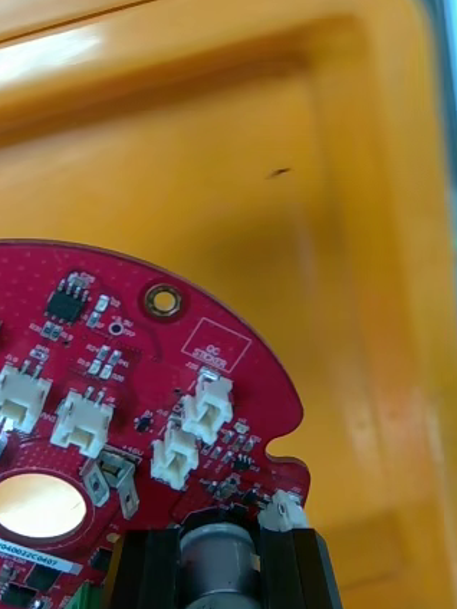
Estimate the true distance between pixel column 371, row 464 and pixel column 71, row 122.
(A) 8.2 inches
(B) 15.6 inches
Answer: (A)
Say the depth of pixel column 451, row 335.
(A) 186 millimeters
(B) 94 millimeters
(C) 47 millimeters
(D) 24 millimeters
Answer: (A)
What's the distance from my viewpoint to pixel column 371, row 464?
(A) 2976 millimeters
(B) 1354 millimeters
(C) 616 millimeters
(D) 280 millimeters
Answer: (D)
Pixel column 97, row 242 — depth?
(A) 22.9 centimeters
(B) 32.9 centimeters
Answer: (A)
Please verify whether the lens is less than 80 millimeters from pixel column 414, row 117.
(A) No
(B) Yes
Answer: (A)
